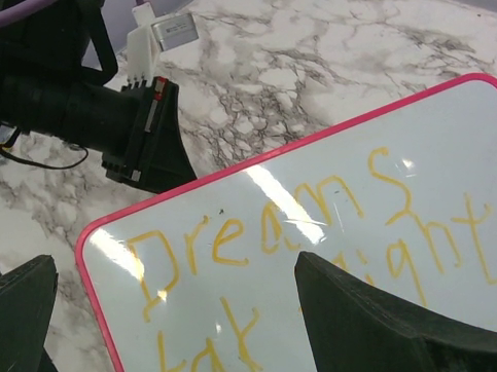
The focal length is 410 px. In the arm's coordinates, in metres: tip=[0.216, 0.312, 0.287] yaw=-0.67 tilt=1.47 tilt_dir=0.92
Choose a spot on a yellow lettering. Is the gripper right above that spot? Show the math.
Yellow lettering: at (471, 222)
Going straight down, the gripper lands at: (237, 367)
Error right in the image ≈ 0.181 m
Error up in the image ≈ 0.087 m
Image right, in the arm's axes = (cos(yaw), sin(yaw)) = (cos(-0.67), sin(-0.67)) = (0.784, -0.621)
Image up, in the arm's axes = (-sin(yaw), cos(yaw)) = (0.621, 0.784)
Move = error right × image right + error up × image up = 0.181 × (0.784, -0.621) + 0.087 × (0.621, 0.784) = (0.196, -0.044) m
New position = tip + move = (0.216, 0.312) + (0.196, -0.044) = (0.412, 0.268) m
Length of the move = √(0.196² + (-0.044)²) = 0.201 m
Lined up (within 0.02 m)? 0.201 ≥ 0.02, so no
